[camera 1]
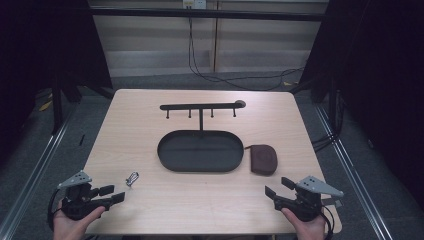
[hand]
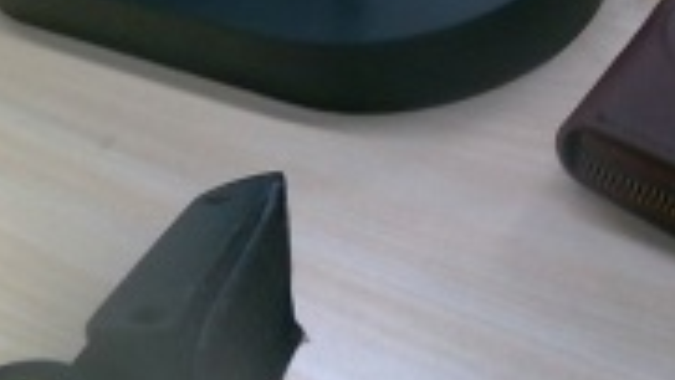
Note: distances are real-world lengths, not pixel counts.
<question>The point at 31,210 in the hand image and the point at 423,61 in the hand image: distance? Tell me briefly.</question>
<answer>approx 13.2 cm</answer>
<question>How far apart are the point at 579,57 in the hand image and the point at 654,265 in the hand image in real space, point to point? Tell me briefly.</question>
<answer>approx 8.6 cm</answer>
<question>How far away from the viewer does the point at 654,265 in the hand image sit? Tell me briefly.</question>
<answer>Looks like 19.5 cm.</answer>
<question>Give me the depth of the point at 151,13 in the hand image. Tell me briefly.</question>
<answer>Around 28.6 cm.</answer>
